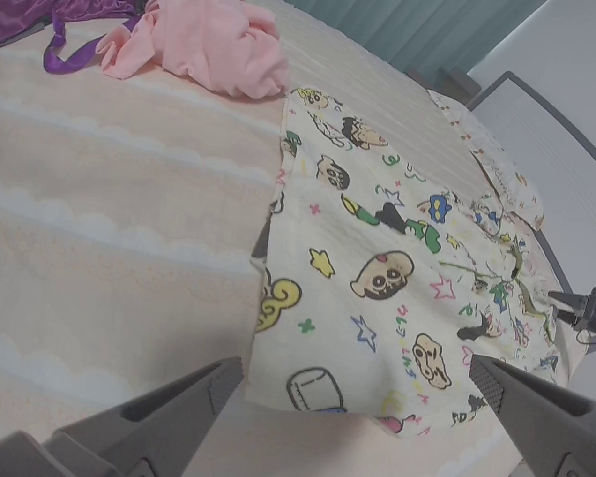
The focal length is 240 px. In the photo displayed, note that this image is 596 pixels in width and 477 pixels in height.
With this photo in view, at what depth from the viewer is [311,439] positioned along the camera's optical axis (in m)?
0.10

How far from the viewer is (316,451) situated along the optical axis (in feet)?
0.33

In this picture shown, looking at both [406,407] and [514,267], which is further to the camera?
[514,267]

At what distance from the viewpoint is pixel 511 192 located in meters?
0.56

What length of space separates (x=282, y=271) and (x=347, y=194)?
11.2 centimetres

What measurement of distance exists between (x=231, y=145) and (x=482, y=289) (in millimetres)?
328

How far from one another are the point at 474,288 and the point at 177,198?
0.32m

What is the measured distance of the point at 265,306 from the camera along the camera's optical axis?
13.5cm

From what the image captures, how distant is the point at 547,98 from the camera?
2.281 feet

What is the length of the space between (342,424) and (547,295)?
524 mm

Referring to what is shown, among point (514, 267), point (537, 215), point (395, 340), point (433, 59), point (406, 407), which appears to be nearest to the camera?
point (406, 407)

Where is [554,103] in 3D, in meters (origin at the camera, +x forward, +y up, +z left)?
(0.663, 0.692, -1.205)

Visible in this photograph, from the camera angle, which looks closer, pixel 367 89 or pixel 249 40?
pixel 249 40

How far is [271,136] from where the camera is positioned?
22.7cm

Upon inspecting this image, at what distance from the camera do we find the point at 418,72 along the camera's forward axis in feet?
4.25

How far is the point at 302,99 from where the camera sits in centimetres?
29.2

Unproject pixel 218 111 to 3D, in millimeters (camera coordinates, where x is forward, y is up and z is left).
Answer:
(217, 119, 80)

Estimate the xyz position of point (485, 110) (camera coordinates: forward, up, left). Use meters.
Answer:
(1.021, 0.761, -1.039)

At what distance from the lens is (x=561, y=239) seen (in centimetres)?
61.2

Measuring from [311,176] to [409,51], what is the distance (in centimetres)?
165.0

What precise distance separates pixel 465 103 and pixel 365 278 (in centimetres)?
163.6

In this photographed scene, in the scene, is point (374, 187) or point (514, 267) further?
point (514, 267)

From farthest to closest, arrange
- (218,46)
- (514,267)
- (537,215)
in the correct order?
(537,215), (514,267), (218,46)
